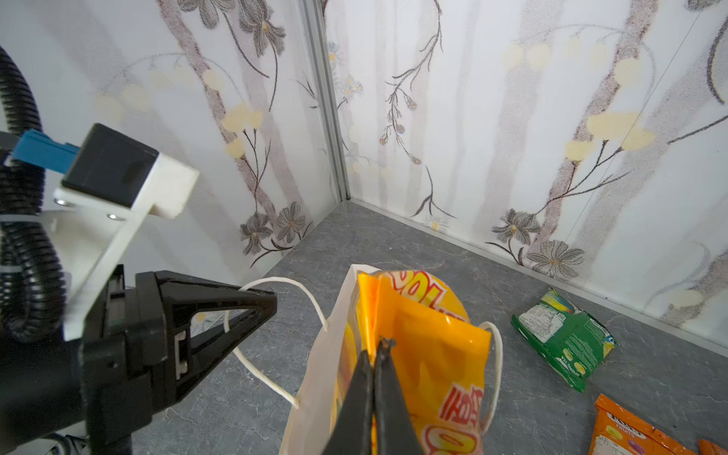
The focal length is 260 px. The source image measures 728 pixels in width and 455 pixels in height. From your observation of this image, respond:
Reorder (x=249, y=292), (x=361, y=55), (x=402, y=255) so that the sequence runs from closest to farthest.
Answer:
(x=249, y=292) → (x=361, y=55) → (x=402, y=255)

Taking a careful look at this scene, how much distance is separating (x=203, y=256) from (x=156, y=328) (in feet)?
1.598

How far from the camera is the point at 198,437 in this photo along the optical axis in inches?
16.59

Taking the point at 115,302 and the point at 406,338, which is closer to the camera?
the point at 406,338

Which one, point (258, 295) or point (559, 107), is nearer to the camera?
point (258, 295)

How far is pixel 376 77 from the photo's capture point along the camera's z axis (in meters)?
0.574

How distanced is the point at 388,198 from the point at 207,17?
533mm

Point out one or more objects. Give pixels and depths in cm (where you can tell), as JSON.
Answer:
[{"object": "yellow pack", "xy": [433, 355], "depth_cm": 10.0}, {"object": "handle", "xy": [276, 281]}]

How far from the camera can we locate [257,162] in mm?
576

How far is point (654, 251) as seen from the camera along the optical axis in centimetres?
46.6

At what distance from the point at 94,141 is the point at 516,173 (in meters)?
0.590

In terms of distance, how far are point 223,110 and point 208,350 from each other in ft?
1.460

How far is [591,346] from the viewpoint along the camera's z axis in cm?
44.6

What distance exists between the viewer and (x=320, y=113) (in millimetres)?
676

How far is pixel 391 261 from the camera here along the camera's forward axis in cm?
63.9

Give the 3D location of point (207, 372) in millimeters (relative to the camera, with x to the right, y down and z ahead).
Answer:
(-110, 95, 169)

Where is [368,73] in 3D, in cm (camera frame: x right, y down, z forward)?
(-1.2, -30.5, 57.9)

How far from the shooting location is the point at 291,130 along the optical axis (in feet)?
2.038
